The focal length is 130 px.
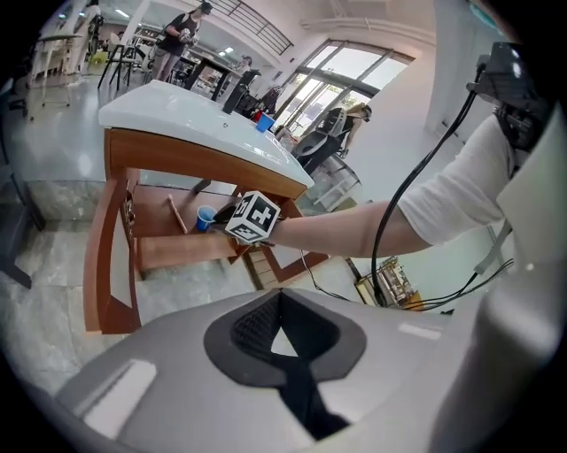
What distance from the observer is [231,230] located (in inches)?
9.90

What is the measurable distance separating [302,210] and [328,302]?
1.619 m

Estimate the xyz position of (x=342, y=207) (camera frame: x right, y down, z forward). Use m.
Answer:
(1.105, -0.309, 2.303)

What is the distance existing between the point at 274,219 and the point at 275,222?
4.0 cm

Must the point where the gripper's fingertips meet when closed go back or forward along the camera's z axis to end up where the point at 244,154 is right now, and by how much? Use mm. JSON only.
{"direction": "forward", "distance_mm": 163}

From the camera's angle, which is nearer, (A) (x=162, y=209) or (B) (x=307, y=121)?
(A) (x=162, y=209)

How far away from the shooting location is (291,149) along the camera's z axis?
2025 mm

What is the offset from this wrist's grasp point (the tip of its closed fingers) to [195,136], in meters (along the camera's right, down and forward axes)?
(-0.160, -0.209, 0.077)

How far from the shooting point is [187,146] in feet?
0.628

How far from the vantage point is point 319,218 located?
262 mm

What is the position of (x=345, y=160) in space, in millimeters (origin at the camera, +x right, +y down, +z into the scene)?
(1182, -1195, 2225)

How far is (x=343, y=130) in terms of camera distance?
1.407 meters

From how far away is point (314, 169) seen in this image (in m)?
1.859

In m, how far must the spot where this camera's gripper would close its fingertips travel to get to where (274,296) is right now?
0.021

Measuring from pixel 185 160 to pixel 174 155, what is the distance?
0.97 inches

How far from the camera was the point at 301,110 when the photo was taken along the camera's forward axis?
320.6 cm

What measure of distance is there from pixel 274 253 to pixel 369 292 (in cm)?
219.9

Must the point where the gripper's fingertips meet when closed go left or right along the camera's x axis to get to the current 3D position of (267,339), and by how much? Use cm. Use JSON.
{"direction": "left", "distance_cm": 1.9}

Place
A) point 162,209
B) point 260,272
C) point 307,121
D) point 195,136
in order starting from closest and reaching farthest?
point 195,136 → point 162,209 → point 260,272 → point 307,121

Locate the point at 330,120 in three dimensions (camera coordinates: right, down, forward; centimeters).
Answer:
(60.4, -130.0, 137.4)

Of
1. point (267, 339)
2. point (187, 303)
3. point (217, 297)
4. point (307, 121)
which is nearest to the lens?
point (267, 339)

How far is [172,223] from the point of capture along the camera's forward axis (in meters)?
0.398

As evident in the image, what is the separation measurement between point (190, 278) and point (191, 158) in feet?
2.400

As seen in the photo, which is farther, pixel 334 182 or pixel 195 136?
pixel 334 182

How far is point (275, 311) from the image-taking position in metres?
0.096

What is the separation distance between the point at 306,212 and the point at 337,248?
1575 mm

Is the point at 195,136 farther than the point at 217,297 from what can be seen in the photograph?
No
